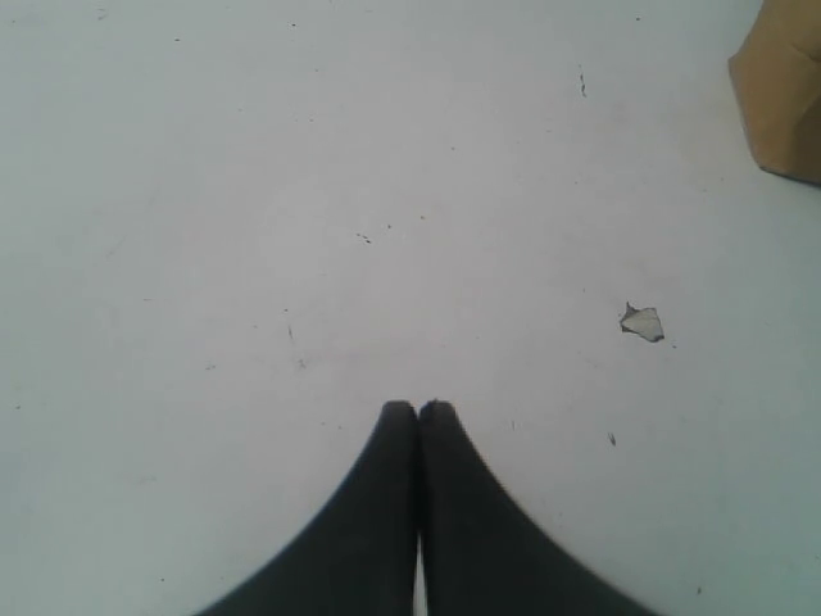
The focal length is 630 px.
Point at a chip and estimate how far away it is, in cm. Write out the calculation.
Pixel: (642, 322)
Opposite edges: (623, 315), (662, 328)
Size in the image = sqrt((662 - 623)^2 + (328 - 315)^2) = 41 px
True size ≈ 1.8 cm
Distance from the camera = focal length * true size / size in the image = 630 * 1.8 / 41 = 27.7 cm
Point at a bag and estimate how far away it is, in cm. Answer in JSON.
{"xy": [781, 90], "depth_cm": 38.1}
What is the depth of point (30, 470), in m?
0.212
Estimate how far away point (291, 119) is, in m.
0.365
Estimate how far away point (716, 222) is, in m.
0.356
